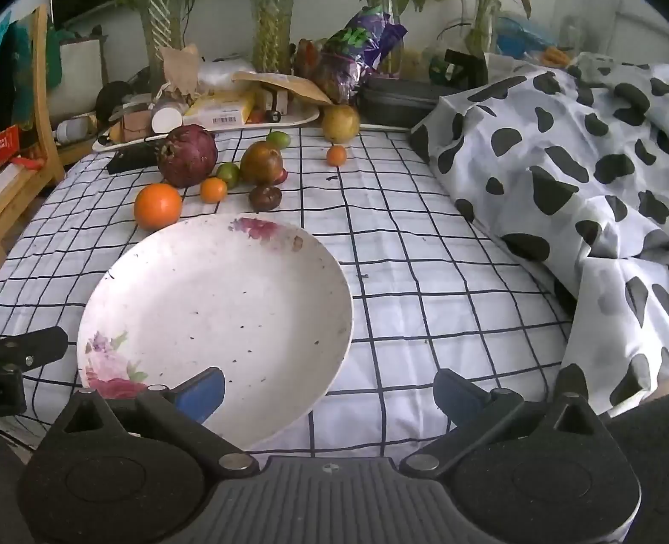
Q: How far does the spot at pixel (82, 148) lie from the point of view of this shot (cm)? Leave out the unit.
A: 69.0
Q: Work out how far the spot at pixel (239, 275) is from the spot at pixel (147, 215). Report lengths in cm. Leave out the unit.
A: 11.9
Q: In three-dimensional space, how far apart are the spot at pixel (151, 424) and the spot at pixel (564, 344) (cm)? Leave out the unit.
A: 30.7
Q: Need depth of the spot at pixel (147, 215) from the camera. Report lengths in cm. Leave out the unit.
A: 26.6
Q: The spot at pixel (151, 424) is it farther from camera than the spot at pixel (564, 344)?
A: No.
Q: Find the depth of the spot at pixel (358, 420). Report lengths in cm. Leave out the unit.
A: 18.7
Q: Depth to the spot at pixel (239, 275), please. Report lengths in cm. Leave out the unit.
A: 25.4
